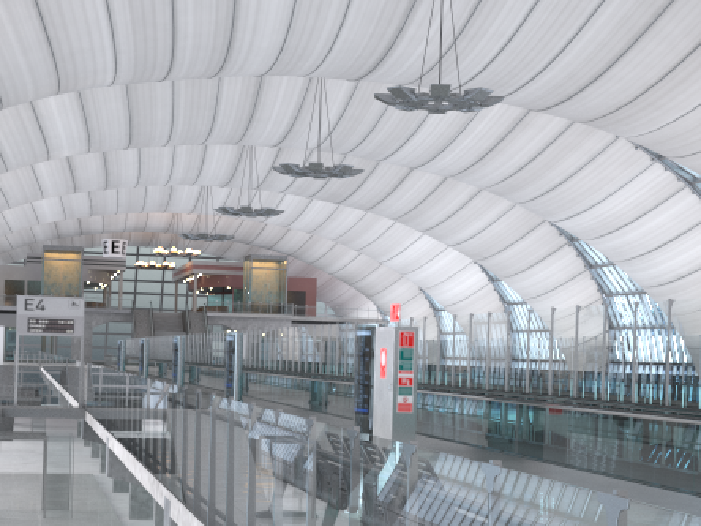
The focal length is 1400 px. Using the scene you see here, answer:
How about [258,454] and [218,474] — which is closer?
[258,454]

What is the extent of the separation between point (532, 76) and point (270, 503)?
1756 inches

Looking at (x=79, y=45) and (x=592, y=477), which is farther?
(x=79, y=45)

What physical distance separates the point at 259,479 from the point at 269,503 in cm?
38

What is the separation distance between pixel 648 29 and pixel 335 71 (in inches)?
457

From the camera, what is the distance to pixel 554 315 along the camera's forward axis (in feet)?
68.3

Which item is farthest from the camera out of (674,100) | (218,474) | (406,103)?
(674,100)

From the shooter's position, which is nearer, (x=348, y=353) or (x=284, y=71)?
(x=348, y=353)

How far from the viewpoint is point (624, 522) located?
3476mm

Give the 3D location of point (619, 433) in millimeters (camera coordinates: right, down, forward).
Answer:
(2853, 1808, 14735)

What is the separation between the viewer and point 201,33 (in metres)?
47.4

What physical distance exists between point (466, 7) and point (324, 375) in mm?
17437

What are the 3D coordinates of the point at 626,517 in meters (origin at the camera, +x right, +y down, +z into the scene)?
(0.69, 0.64, 3.47)

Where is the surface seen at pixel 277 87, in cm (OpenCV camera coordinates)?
(-333, -792, 6424)

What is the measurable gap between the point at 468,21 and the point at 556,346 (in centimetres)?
2899

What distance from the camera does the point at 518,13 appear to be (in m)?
47.8

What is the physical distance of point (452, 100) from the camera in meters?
42.8

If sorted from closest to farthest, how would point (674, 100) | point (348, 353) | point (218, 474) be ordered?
point (218, 474) < point (348, 353) < point (674, 100)

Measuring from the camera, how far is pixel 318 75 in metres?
53.5

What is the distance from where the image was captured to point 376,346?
65.2ft

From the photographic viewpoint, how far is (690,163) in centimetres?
5676

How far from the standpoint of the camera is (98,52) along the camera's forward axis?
47.2 m

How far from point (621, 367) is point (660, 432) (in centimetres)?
466
